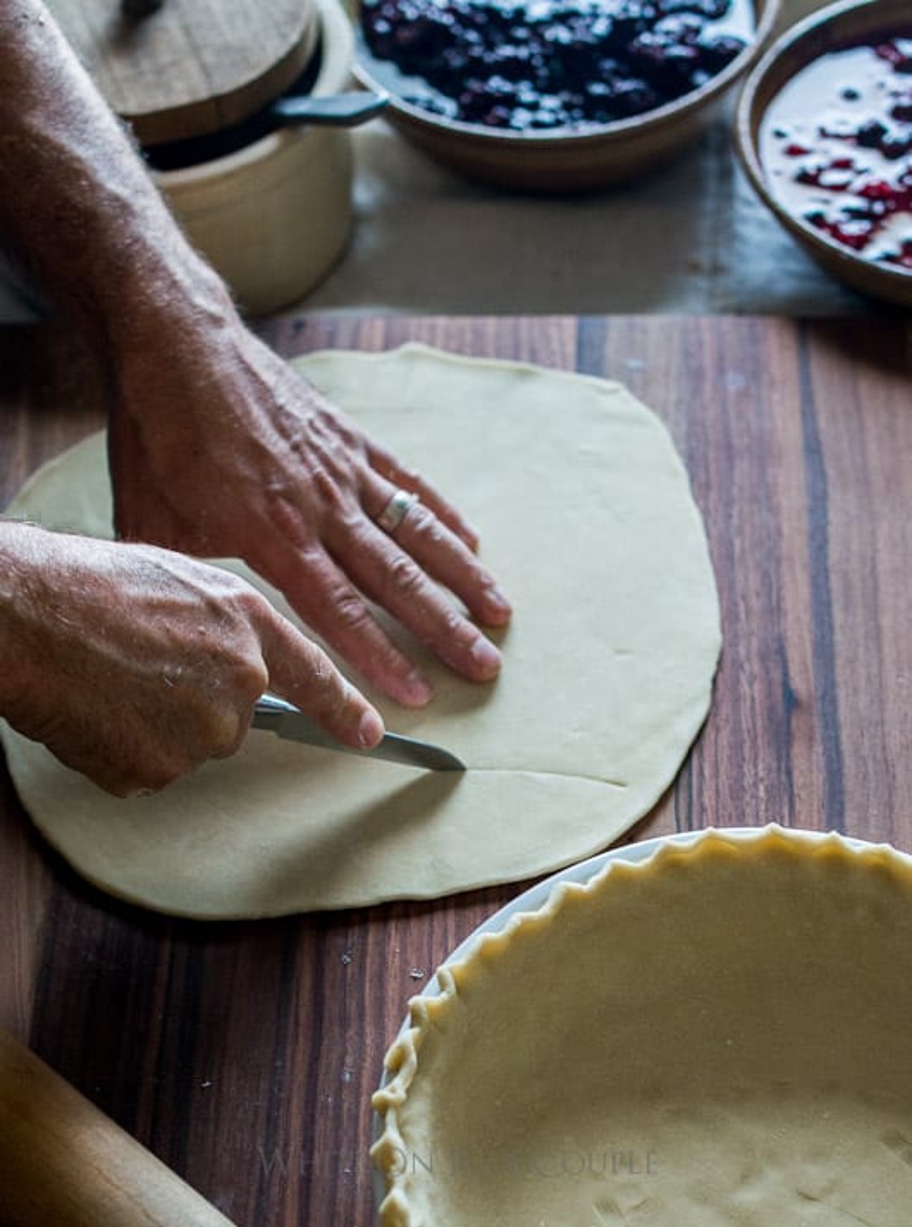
How far does the knife lie from the point of view of this shot? Answer in a sentence. Measured from the camera, the knife is 86.6 cm away.
